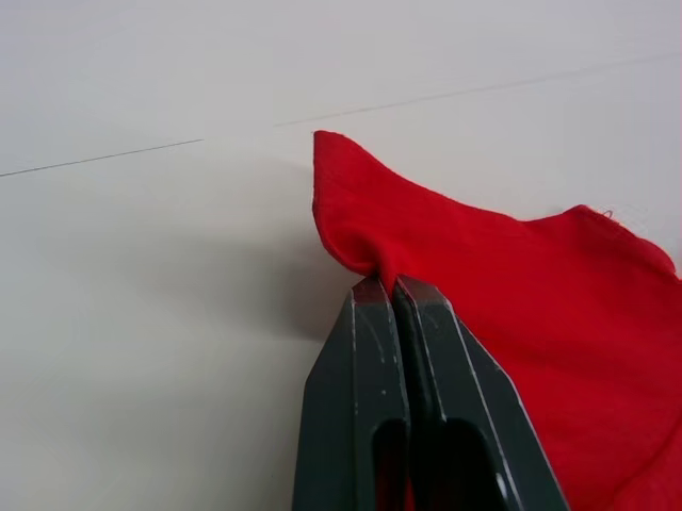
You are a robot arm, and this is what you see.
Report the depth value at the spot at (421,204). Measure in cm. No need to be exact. 13cm
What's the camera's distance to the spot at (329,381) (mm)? 60mm
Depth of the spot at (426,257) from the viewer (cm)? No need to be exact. 12cm
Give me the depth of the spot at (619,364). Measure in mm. 114mm
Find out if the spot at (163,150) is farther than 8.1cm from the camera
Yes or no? yes
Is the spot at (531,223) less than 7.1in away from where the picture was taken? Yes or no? yes
